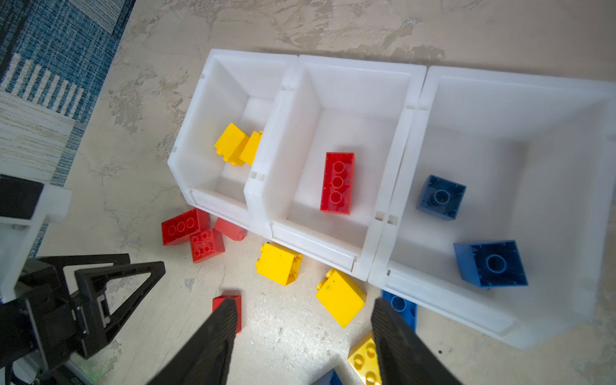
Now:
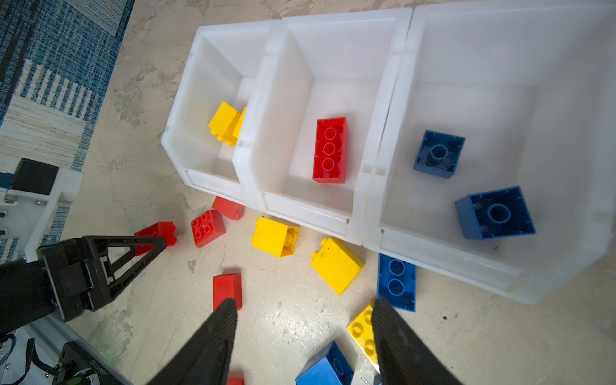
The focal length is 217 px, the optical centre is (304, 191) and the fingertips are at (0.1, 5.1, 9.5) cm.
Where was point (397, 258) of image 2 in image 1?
[400, 296]
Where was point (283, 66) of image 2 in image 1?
[299, 101]
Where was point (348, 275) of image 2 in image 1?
[352, 309]
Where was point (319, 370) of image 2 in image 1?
out of view
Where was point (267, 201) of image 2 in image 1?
[274, 230]
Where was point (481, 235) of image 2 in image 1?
[480, 282]
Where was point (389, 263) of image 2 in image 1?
[392, 299]
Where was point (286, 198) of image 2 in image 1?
[293, 229]
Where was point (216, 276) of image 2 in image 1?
[215, 298]
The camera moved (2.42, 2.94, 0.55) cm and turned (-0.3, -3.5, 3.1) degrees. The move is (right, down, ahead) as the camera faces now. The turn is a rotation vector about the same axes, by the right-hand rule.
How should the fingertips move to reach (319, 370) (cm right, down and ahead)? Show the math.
In image 1: out of view, so can't triangulate
Depth ≈ 19.6 cm
Right of the camera ≈ 1.4 cm
Down from the camera ≈ 15.2 cm
Offset = (right, down, depth) − fingertips = (1.4, 15.2, 19.6) − (0.1, 5.1, 9.5) = (1.3, 10.1, 10.1) cm
Would the fingertips close on that exact spot? no
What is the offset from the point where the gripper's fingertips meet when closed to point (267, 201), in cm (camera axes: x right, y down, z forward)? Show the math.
In image 1: (274, 230)
Lens distortion: small, but non-square pixels can throw off triangulation
Depth ≈ 23.3 cm
Right of the camera = (x − centre x) × depth / focal length = (267 − 304) × 23.3 / 217 = -4.0 cm
Down from the camera = (y − centre y) × depth / focal length = (201 − 191) × 23.3 / 217 = 1.1 cm
Offset = (right, down, depth) − fingertips = (-4.0, 1.1, 23.3) − (0.1, 5.1, 9.5) = (-4.1, -4.0, 13.8) cm
Would the fingertips close on that exact spot? no
